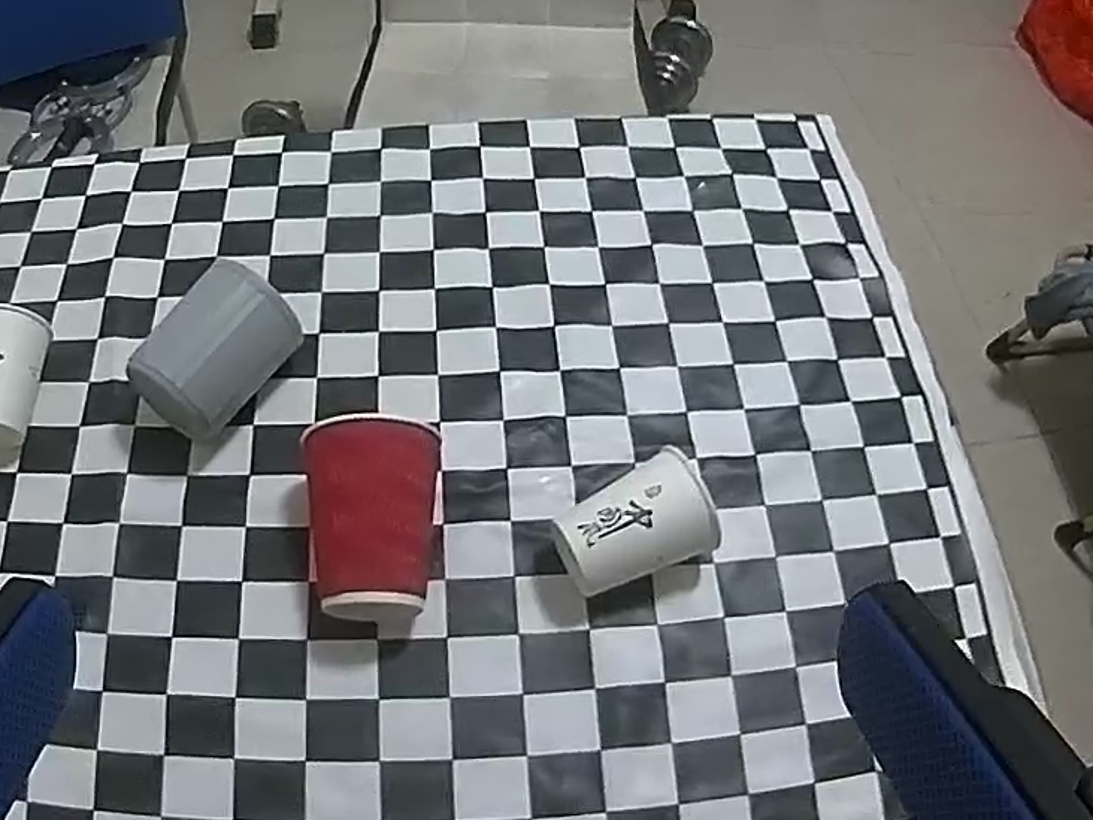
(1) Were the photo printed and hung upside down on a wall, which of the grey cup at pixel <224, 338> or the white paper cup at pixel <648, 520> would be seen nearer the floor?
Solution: The grey cup
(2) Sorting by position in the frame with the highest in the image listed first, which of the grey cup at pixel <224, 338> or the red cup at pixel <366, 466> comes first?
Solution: The grey cup
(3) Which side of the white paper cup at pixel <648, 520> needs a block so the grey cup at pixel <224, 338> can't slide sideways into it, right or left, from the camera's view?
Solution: Left
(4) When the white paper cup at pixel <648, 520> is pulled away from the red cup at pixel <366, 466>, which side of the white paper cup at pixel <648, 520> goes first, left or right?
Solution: Right
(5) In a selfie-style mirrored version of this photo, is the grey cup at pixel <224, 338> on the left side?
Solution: No
